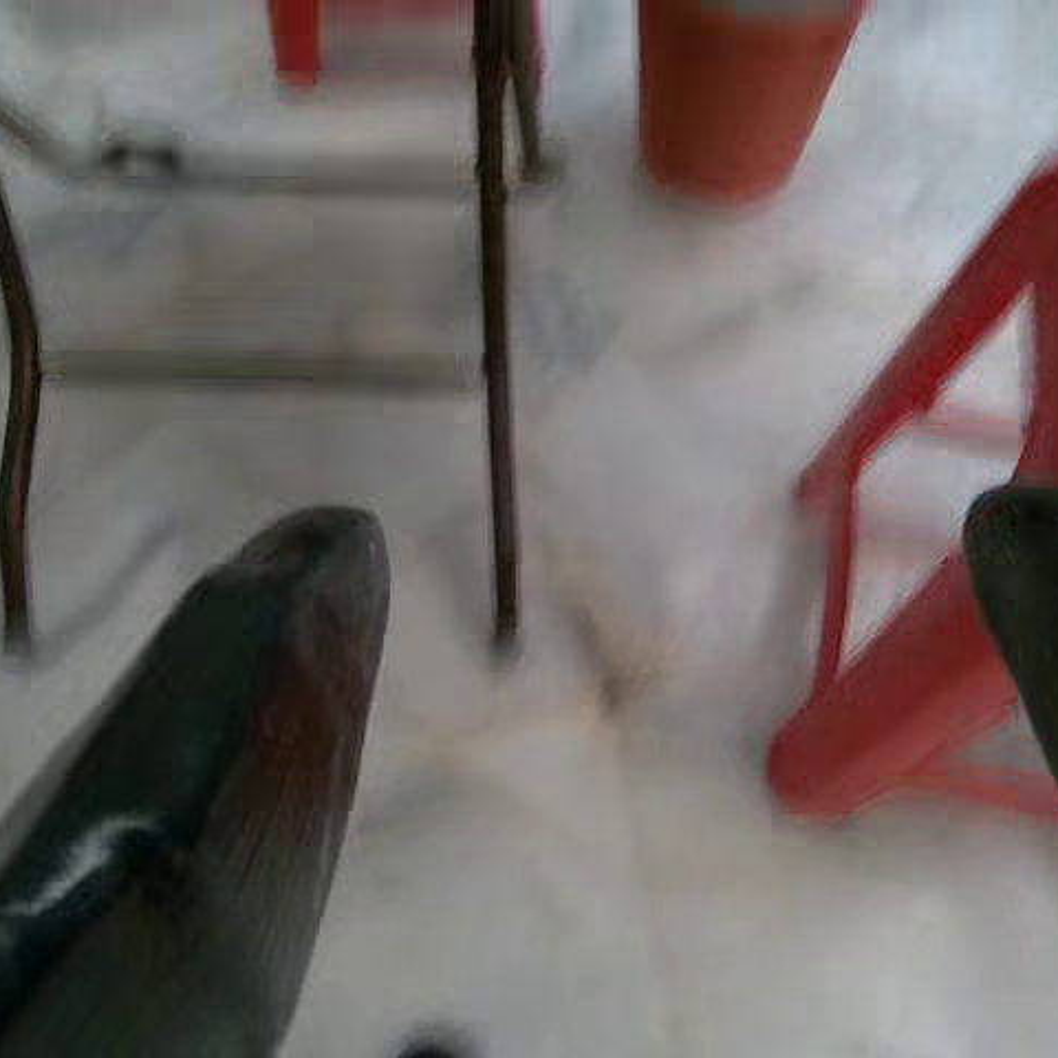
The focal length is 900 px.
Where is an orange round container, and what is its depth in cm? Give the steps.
Position in the image: (746, 87)
Opposite edges: (638, 102), (823, 102)
Apparent size = 823 - 638 = 185 px
True size ~ 19.9 cm
Depth = focal length * true size / apparent size = 900 * 19.9 / 185 = 96.8 cm
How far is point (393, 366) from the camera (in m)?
0.89
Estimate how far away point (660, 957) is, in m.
0.69
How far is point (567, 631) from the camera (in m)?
0.81
